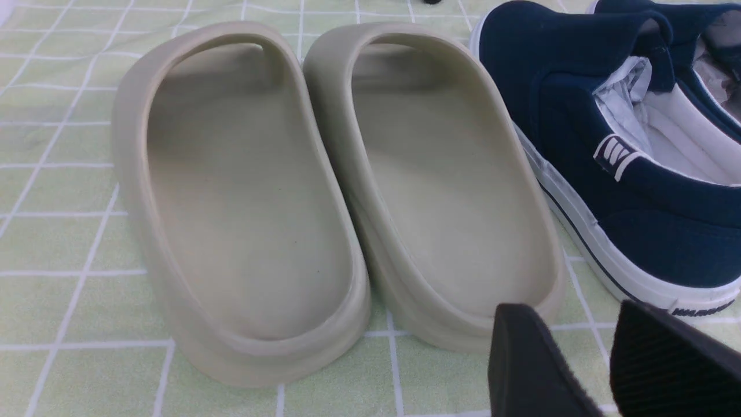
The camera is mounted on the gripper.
A grasp on the shoe at (240, 216) requires a jaw opening of about 9.0 cm.
The camera's distance to the shoe at (240, 216) comes out to 26.0 cm.
